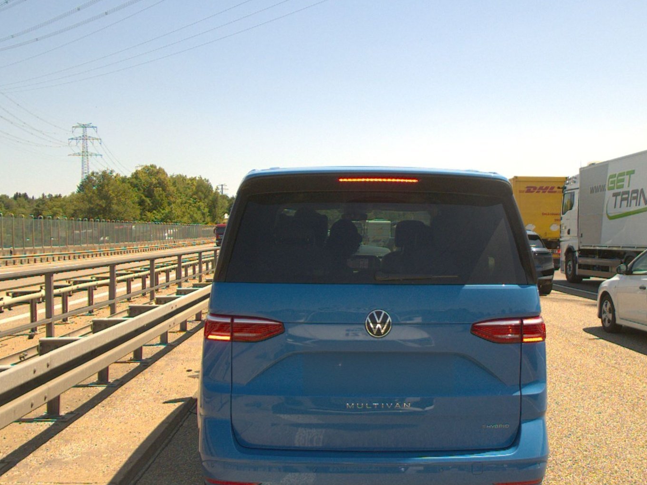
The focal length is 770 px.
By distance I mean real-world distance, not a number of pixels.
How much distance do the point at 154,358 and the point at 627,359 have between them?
5.80 meters

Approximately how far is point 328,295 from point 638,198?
60.1 feet

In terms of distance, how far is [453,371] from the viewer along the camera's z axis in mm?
3754

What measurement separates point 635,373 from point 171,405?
17.2ft

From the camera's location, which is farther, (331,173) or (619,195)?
(619,195)

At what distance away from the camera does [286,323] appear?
371 centimetres

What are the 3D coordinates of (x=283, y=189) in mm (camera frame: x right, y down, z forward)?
(-198, -251, 3809)

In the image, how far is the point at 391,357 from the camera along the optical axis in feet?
12.5

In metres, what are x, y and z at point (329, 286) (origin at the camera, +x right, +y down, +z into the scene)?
(0.03, 0.20, 3.76)

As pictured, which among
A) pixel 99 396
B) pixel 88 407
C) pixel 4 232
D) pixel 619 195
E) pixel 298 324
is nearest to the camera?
pixel 298 324

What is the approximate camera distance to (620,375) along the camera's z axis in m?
8.41

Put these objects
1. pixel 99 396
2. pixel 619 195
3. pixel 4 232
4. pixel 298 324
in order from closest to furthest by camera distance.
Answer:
pixel 298 324
pixel 99 396
pixel 619 195
pixel 4 232

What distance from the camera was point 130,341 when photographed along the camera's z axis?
7045 millimetres

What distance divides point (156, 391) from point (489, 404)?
416 cm

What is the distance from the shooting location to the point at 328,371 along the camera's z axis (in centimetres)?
379

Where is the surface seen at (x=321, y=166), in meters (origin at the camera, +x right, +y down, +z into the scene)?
(-0.01, -0.41, 4.36)

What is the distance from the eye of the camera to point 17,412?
437cm

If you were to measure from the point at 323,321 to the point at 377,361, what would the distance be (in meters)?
0.33

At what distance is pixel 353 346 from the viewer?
3.74 meters

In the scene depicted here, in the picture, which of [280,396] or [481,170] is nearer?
[280,396]

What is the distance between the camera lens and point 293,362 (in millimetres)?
3802

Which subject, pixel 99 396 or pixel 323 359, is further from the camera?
pixel 99 396

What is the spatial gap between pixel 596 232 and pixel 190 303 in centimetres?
1683
